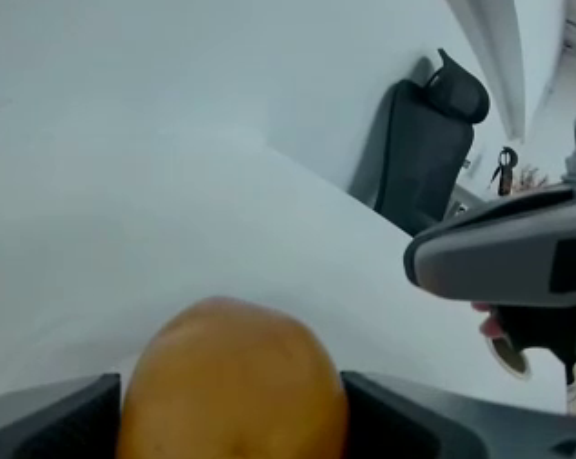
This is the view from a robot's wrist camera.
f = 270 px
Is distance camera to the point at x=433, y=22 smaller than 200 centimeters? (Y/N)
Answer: Y.
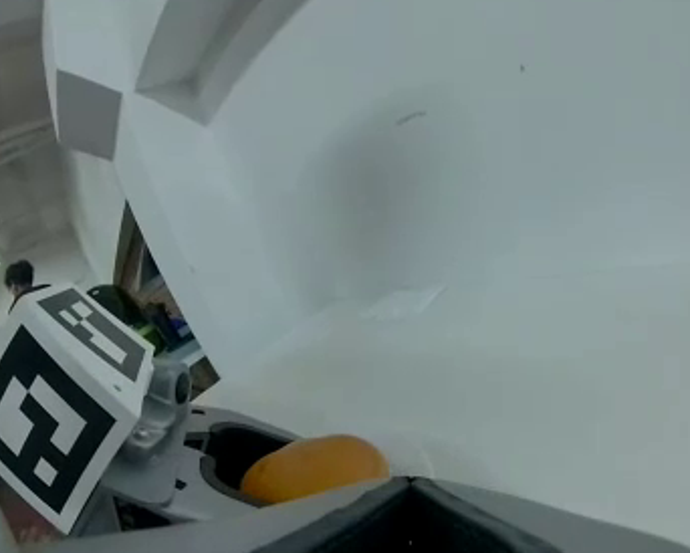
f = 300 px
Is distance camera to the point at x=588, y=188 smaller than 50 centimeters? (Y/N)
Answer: Y.
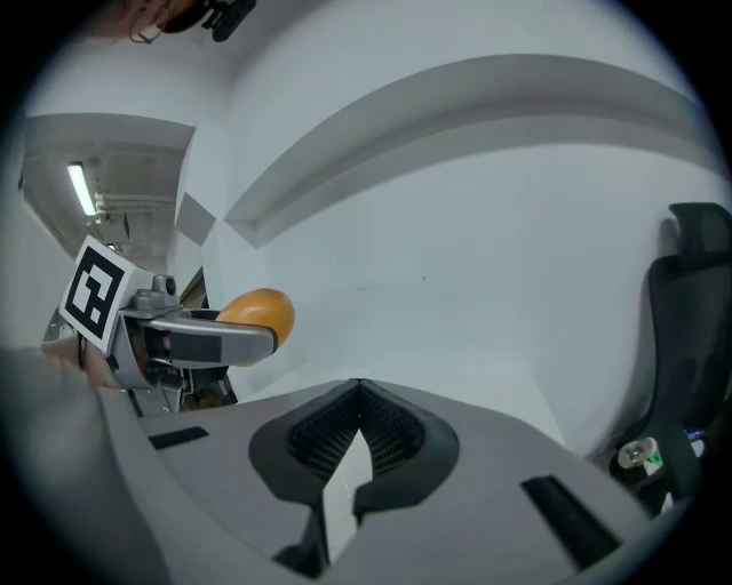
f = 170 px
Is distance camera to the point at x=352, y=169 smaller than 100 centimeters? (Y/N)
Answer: Y.
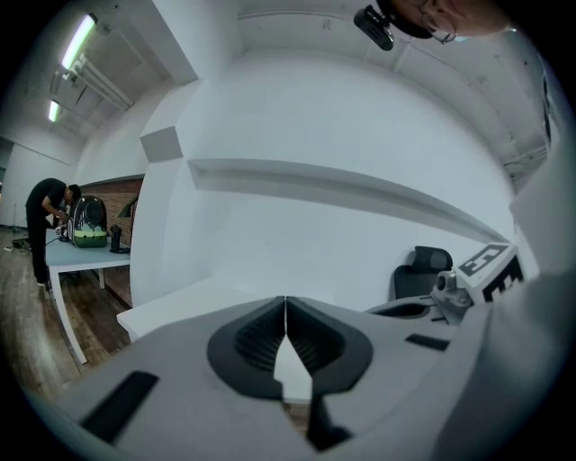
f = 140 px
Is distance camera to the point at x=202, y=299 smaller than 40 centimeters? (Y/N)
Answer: N.
